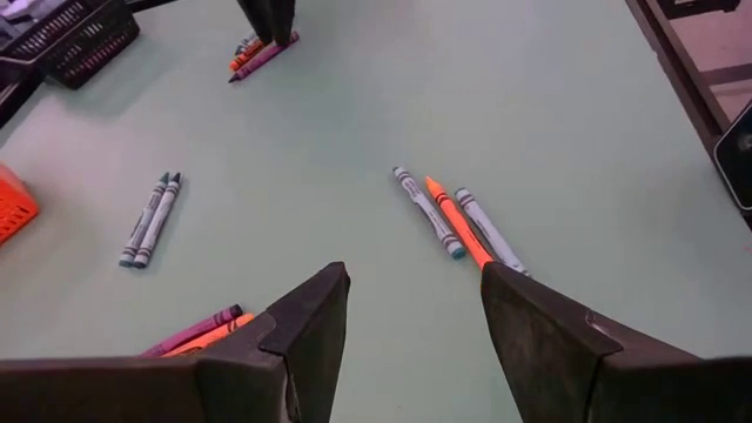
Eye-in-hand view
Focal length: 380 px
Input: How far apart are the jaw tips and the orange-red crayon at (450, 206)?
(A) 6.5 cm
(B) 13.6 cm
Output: B
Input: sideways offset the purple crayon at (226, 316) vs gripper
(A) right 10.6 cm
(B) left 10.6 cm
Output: B
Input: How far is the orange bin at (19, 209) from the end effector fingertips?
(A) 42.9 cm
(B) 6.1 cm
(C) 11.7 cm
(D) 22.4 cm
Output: A
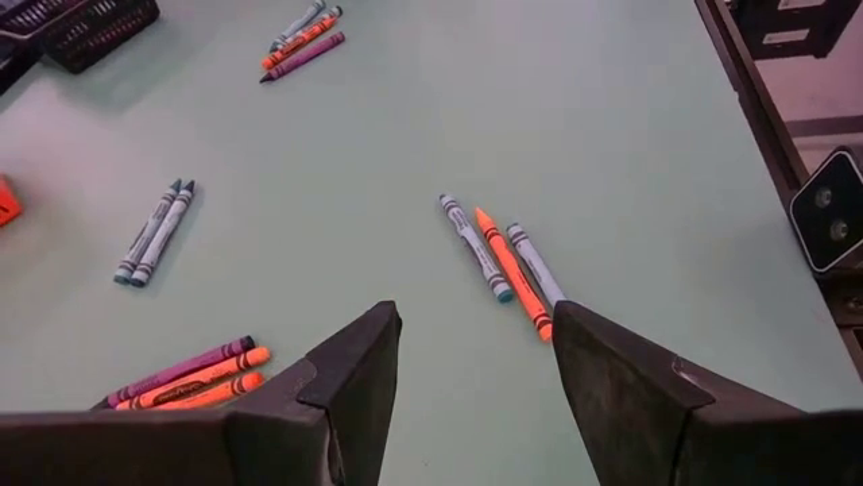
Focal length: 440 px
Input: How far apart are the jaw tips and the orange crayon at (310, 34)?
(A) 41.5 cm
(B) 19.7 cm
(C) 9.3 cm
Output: A
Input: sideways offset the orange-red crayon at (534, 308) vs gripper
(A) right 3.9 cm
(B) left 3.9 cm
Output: A
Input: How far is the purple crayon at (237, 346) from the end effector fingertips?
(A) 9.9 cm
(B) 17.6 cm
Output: B
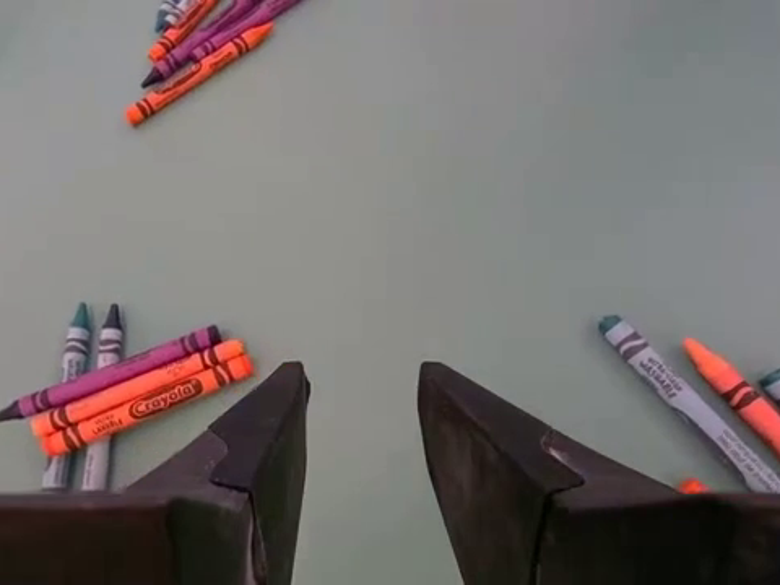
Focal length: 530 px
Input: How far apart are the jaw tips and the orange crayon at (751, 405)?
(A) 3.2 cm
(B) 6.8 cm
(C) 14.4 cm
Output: C
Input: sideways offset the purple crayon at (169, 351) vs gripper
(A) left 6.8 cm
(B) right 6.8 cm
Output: A
